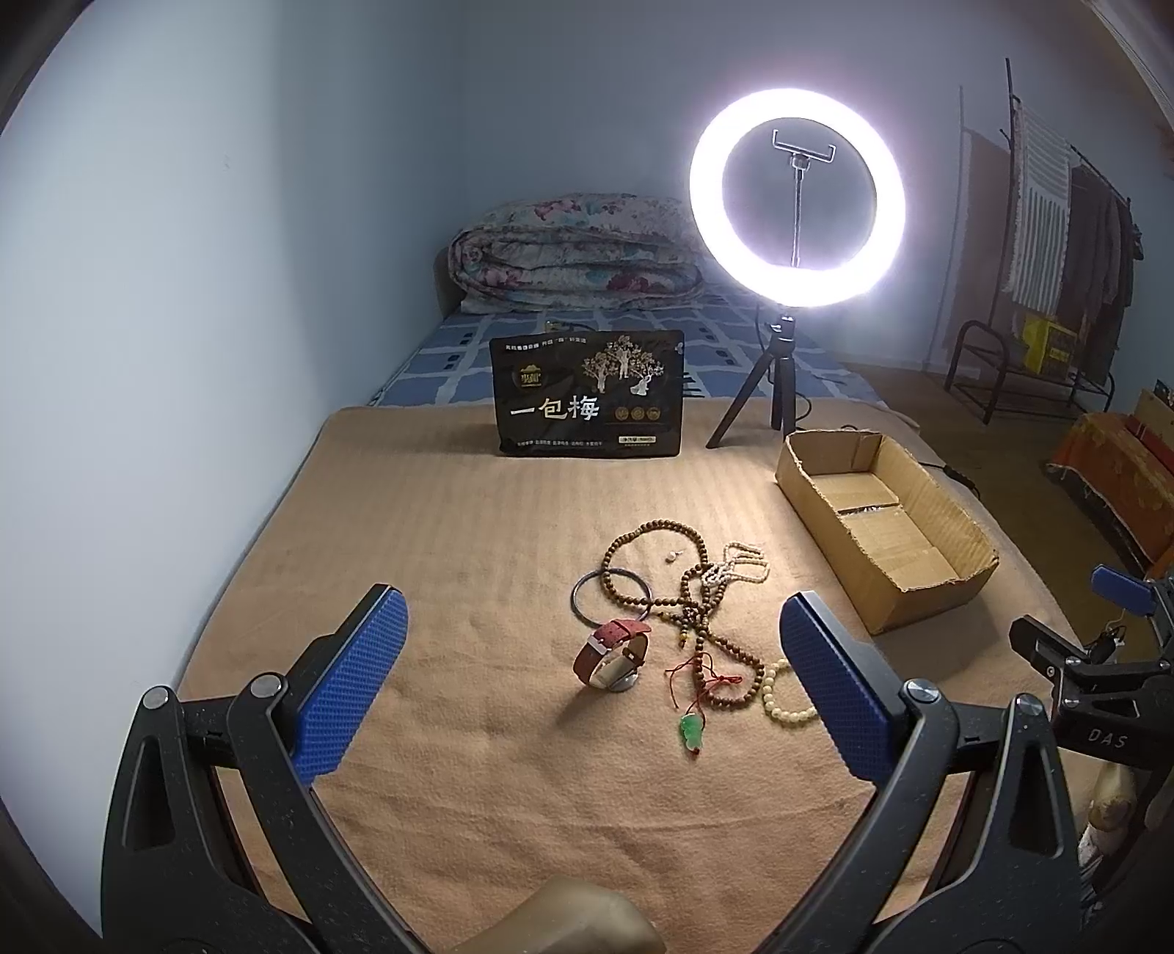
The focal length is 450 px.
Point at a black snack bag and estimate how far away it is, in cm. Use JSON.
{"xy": [588, 393], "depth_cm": 55.5}
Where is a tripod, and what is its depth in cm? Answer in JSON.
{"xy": [797, 199], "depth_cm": 40.0}
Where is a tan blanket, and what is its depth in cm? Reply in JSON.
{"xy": [456, 734], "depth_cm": 27.5}
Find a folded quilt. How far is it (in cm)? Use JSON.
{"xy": [573, 254], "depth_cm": 112.8}
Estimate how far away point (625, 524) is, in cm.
47.2
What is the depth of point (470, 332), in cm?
107.9
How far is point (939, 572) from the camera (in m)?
0.371
